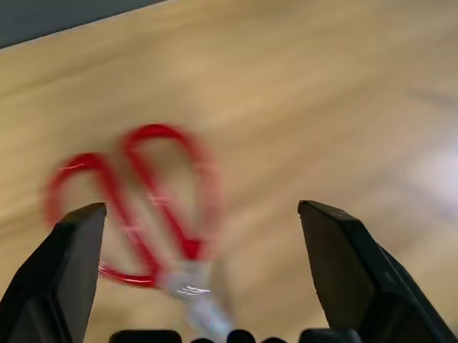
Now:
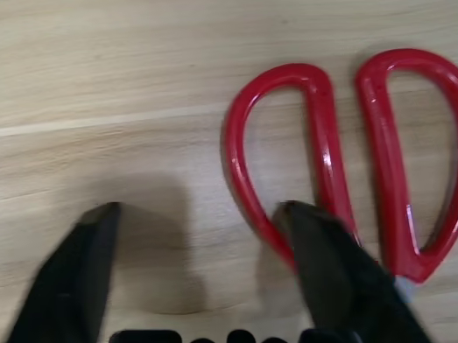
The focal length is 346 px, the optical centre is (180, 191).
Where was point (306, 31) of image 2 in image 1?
[84, 133]
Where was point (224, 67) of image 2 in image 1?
[35, 171]
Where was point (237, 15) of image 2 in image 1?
[35, 135]
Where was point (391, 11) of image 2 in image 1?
[135, 107]
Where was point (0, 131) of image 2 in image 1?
out of view
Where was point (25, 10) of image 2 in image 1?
out of view
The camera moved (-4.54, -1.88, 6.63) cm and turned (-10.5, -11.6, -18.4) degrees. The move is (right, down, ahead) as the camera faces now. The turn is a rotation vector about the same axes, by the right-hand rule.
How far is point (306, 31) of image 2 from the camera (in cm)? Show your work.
Same point in image 1: (84, 133)
Lens distortion: small
Without the rotation = (84, 133) rotated by (10.5, 11.6, 18.4) degrees = (186, 51)
Shift in x = 186 - 306 = -120 px
Pixels from centre = 186 - 180 = 6 px
Depth = (focal length * move right - pixels from centre * move ahead) / shift = (346 * (-4.54) - 6 * 6.63) / (-120) = (-1570.84 - 39.78) / (-120) = -1610.62 / (-120) = 13.4 cm
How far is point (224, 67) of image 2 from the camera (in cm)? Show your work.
Same point in image 1: (35, 171)
Lens distortion: small
Without the rotation = (35, 171) rotated by (10.5, 11.6, 18.4) degrees = (130, 76)
Shift in x = 130 - 224 = -94 px
Pixels from centre = 130 - 180 = -50 px
Depth = (focal length * move right - pixels from centre * move ahead) / shift = (346 * (-4.54) - (-50) * 6.63) / (-94) = (-1570.84 - (-331.5)) / (-94) = -1239.34 / (-94) = 13.2 cm
